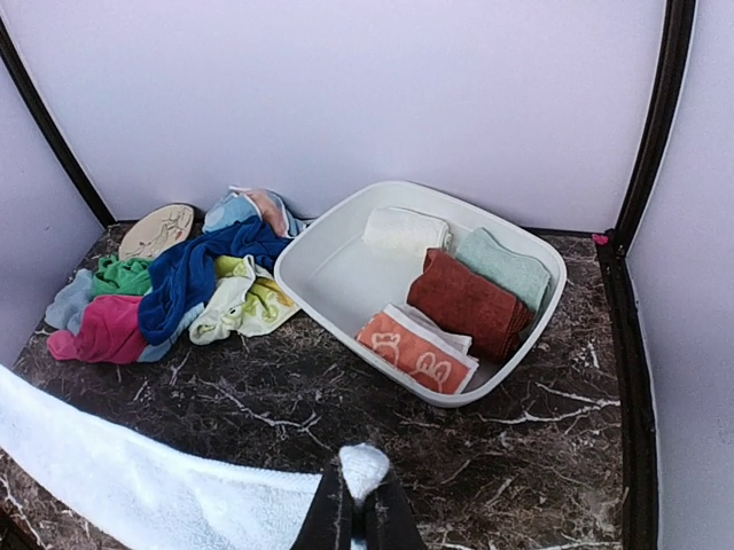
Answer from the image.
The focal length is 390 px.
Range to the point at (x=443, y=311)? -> 0.48 m
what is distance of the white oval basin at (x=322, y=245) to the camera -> 0.60 m
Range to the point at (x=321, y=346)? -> 0.54 m
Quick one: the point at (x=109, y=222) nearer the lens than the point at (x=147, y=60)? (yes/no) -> no
